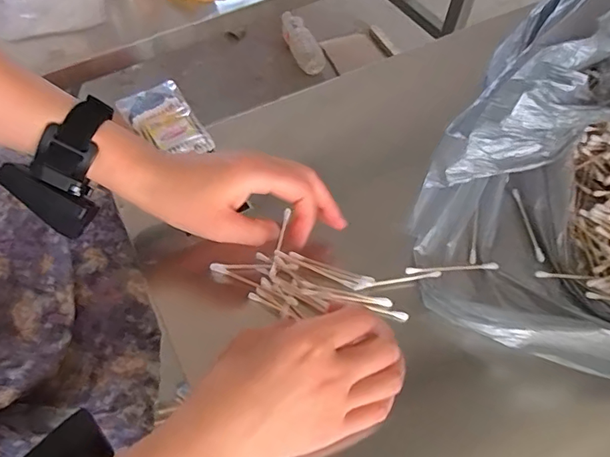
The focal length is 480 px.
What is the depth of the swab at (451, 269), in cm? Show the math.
Edge pixels: (405, 273), (498, 267)
Real size ≈ 7.5 cm
Apparent size = √((498 - 405)² + (273 - 267)²) = 93 px
Depth = focal length × real size / apparent size = 480 × 7.5 / 93 = 38.7 cm
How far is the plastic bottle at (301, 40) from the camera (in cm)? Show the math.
Edge pixels: (285, 12), (319, 74)
Real size ≈ 18.8 cm
Apparent size = √((319 - 285)² + (74 - 12)²) = 71 px
Depth = focal length × real size / apparent size = 480 × 18.8 / 71 = 127.1 cm
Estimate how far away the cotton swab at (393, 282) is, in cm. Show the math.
Edge pixels: (355, 291), (437, 269)
Real size ≈ 6.7 cm
Apparent size = √((437 - 355)² + (291 - 269)²) = 85 px
Depth = focal length × real size / apparent size = 480 × 6.7 / 85 = 37.8 cm
